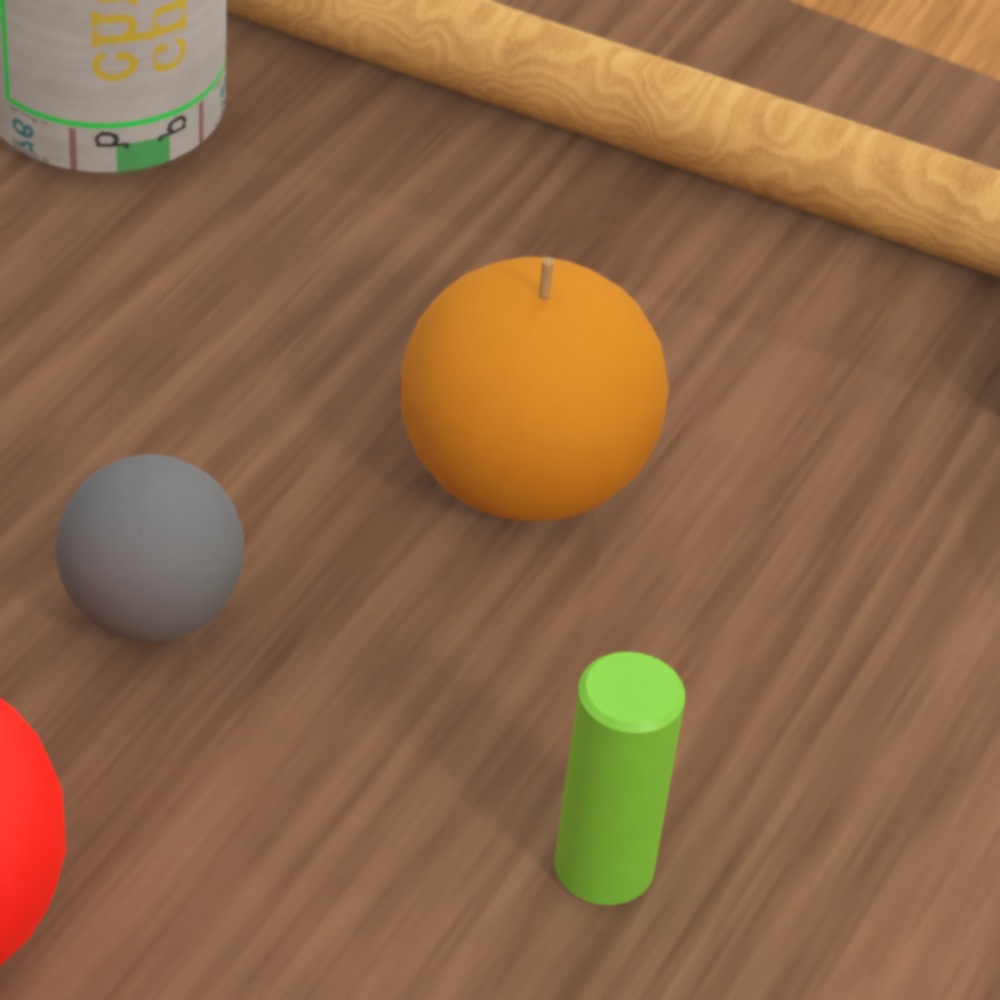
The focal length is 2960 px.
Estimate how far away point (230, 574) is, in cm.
62.1
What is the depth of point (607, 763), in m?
0.56
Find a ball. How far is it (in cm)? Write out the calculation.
Position in the image: (150, 548)
Endpoints: (56, 548), (243, 548)
Size in the image = 243 - 56 = 187 px
Real size ≈ 3.9 cm
Distance = focal length · real size / size in the image = 2960 · 3.9 / 187 = 61.7 cm
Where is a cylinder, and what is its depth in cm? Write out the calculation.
Position in the image: (618, 776)
Endpoints: (567, 770), (668, 786)
Size in the image = √((668 - 567)² + (786 - 770)²) = 102 px
Real size ≈ 2.0 cm
Distance = focal length · real size / size in the image = 2960 · 2.0 / 102 = 58.0 cm
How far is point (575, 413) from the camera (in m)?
0.63
